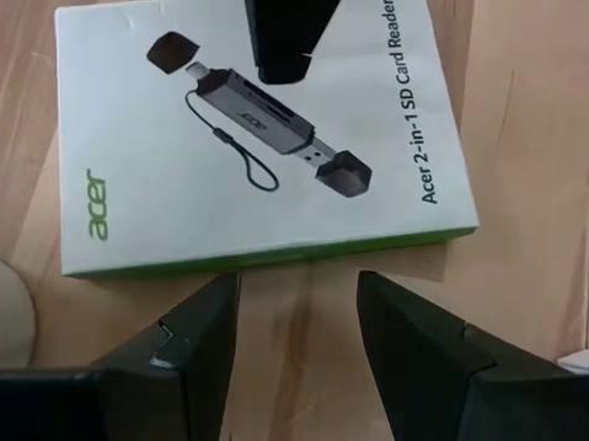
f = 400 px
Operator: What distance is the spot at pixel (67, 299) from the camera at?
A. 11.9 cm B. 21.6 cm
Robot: A
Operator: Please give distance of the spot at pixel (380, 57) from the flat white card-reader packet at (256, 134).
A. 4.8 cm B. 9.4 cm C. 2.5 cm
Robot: A
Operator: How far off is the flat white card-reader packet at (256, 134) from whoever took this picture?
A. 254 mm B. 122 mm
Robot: B
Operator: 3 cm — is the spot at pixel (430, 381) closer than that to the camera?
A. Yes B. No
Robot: B
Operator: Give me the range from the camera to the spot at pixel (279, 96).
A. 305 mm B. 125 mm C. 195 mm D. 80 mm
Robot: B
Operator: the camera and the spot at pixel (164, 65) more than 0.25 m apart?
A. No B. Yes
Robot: A
